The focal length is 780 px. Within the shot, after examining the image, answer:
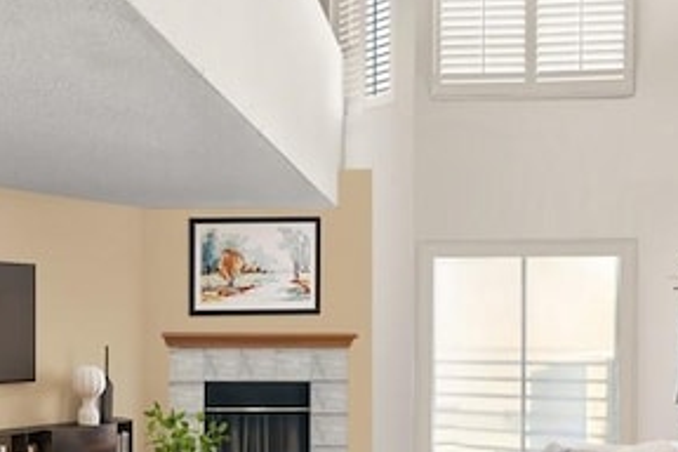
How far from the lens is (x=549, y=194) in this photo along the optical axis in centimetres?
623

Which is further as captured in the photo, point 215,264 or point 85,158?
point 215,264

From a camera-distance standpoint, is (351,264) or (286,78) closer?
(286,78)

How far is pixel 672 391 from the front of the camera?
575 centimetres

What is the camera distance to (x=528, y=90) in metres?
6.38

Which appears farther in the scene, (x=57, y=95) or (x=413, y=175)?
(x=413, y=175)

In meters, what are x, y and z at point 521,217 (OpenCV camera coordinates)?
(1.41, -0.04, 6.25)

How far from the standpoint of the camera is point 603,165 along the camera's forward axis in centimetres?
616

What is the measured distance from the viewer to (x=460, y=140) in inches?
252

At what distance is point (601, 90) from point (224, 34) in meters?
3.80

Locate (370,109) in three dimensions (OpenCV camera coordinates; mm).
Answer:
(254, -954, 6830)

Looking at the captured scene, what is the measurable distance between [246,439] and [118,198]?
6.94 feet

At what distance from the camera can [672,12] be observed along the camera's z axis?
6130mm

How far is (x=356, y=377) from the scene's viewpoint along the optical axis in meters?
6.10

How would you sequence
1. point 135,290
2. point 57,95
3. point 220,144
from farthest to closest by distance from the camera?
point 135,290 → point 220,144 → point 57,95

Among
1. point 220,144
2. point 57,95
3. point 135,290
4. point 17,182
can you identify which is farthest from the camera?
point 135,290

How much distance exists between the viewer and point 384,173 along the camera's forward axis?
6.60 m

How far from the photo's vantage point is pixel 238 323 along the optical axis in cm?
614

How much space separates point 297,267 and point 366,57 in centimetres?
199

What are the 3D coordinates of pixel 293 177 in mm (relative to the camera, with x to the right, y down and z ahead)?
(-307, -296, 5167)

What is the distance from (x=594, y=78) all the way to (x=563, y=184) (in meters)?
0.83

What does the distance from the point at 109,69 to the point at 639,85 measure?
447 centimetres

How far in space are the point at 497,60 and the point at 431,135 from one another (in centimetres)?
77
